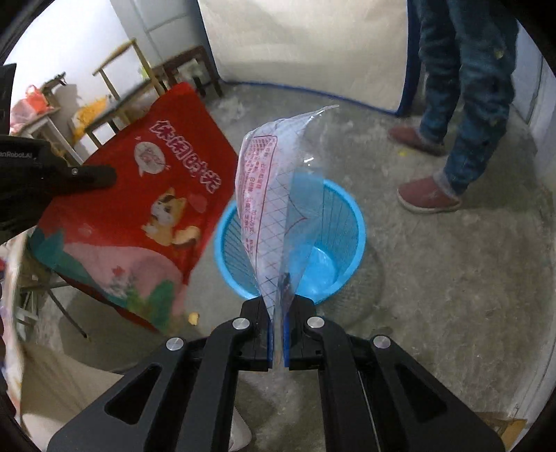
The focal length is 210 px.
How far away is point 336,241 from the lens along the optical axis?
0.425 m

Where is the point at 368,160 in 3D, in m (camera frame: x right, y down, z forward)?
(0.313, -0.232, 0.646)

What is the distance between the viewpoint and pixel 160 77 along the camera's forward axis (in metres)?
0.856

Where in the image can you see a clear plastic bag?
(274, 194)

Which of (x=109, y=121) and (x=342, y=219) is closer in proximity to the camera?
(x=342, y=219)

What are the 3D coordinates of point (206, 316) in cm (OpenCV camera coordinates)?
(-18.4, 23.0, 51.7)

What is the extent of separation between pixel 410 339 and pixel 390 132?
27.92 inches

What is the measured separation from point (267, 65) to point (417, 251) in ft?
4.079

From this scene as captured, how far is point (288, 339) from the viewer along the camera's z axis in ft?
0.238

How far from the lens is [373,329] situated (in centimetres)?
40.5

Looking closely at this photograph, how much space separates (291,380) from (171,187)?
1.482 ft

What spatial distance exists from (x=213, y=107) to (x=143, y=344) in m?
1.304

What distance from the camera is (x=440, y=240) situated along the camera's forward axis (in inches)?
17.92

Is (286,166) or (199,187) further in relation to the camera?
(199,187)

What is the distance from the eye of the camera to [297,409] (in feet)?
1.143

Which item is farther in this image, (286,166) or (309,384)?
(309,384)

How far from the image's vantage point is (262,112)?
0.970 meters

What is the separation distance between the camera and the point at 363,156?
0.660 m

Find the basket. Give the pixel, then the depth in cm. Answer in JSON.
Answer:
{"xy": [354, 222], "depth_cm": 32.2}
